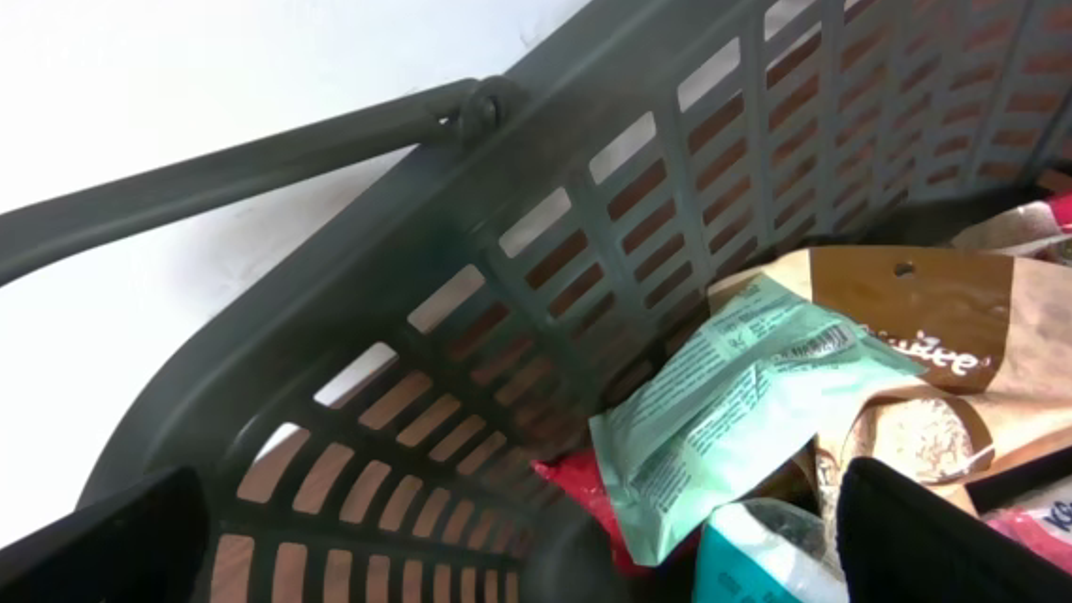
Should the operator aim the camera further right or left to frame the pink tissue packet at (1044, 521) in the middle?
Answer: right
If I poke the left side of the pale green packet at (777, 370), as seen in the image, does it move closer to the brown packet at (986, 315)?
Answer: yes
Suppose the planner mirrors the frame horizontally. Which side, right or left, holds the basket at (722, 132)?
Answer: left
